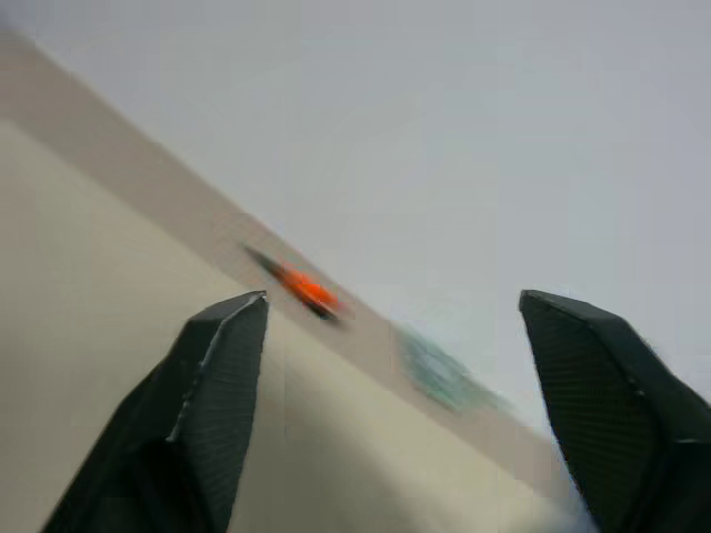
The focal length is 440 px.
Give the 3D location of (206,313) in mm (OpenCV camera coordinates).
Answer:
(-29, 9, 85)

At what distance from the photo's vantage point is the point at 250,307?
0.093 m

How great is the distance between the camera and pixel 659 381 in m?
0.064

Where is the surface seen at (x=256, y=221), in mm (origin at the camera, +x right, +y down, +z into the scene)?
(-160, -74, 709)

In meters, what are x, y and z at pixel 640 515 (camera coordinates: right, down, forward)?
(0.042, 0.037, 0.064)

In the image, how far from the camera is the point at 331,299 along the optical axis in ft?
2.149

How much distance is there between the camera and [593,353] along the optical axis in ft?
0.240

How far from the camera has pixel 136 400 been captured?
6.3cm

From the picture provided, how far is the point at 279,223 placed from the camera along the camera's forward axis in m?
0.719

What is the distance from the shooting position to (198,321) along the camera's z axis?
0.259 ft

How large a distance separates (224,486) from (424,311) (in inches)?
29.43

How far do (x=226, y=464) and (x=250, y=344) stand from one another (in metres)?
0.025

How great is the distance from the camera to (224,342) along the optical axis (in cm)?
7.6

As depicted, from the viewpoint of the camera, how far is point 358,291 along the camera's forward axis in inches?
30.85

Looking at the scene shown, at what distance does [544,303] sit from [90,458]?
0.084m
